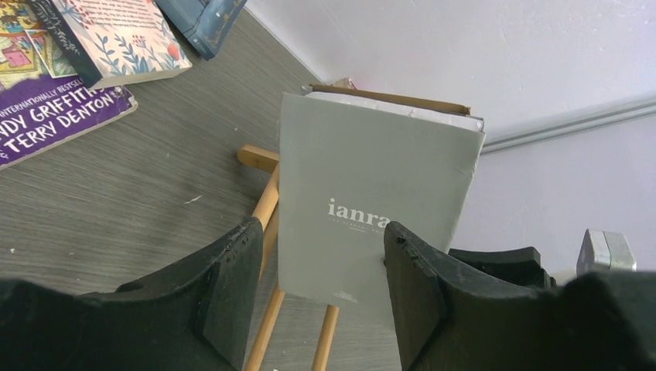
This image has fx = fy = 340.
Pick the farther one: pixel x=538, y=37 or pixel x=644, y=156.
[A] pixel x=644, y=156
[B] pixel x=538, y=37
[A]

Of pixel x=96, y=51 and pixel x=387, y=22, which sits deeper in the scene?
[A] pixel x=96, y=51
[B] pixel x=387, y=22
[B]

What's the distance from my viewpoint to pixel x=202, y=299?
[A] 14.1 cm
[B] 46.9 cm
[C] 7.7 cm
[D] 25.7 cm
[C]

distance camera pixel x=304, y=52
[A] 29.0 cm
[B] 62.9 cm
[B]

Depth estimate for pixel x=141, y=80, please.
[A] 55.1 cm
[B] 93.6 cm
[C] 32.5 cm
[C]

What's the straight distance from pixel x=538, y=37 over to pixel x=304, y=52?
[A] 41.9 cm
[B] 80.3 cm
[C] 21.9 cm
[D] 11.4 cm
[A]

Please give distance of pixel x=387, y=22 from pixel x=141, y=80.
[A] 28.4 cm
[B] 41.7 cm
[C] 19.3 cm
[B]

